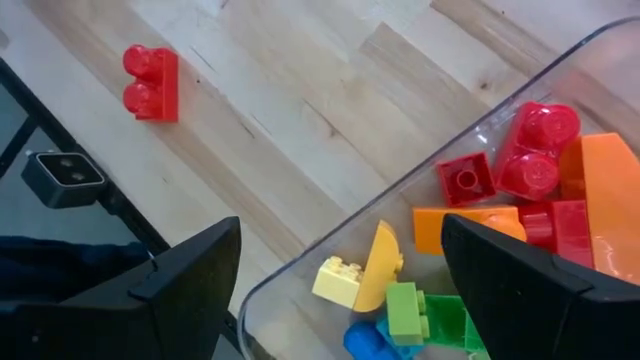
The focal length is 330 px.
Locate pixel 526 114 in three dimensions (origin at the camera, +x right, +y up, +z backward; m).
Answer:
(0.136, 0.042, -0.213)

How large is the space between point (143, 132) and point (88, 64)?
9.7 centimetres

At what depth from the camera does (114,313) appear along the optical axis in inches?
1.93

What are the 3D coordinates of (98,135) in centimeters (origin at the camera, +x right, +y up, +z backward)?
(-22.1, 4.3, -32.5)

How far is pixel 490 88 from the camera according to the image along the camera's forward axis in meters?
0.243

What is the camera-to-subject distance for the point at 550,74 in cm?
23.3

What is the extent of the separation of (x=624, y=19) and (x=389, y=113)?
6.61 inches

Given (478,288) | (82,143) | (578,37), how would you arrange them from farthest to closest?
(82,143)
(578,37)
(478,288)

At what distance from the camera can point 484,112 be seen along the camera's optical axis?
0.244 m

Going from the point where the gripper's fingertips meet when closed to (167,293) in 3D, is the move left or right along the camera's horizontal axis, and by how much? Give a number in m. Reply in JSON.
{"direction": "left", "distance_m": 0.040}

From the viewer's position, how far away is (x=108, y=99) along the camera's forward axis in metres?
0.322

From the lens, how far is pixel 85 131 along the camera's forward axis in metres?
0.328

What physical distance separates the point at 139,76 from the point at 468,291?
29.3cm

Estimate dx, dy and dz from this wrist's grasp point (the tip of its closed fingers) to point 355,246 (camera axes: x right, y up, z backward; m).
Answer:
(0.019, -0.037, -0.158)

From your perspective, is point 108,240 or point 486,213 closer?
point 486,213

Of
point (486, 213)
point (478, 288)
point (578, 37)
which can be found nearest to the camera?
point (478, 288)

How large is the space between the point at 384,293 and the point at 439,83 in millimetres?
162

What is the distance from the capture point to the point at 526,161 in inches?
8.01

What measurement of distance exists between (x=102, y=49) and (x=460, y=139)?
34.7cm

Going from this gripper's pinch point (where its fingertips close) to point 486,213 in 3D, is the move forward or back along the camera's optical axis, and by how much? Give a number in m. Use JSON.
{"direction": "forward", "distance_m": 0.093}

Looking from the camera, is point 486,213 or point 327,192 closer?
point 486,213

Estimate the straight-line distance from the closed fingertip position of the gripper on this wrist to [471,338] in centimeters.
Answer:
14.7

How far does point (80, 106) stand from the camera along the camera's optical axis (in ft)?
1.082

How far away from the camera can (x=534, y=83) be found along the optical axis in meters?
0.236

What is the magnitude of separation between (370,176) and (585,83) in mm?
165

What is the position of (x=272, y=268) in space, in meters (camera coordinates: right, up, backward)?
(-0.041, -0.078, -0.285)
